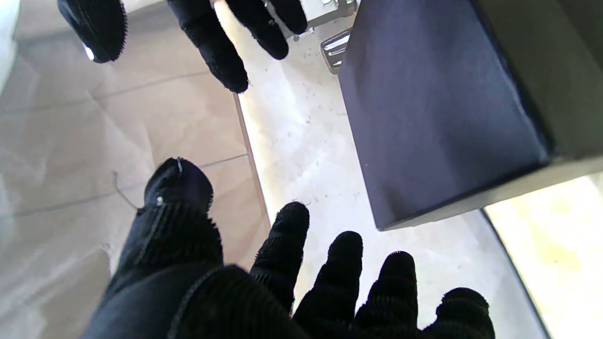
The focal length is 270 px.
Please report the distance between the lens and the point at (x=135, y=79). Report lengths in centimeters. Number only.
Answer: 58.0
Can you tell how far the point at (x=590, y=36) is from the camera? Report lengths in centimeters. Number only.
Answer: 9.8
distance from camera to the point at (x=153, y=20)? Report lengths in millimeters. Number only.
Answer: 657
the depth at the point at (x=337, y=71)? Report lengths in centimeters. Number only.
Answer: 58.1
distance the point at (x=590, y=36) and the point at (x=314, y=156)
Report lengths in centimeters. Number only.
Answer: 39.9
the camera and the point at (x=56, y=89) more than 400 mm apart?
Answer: Yes
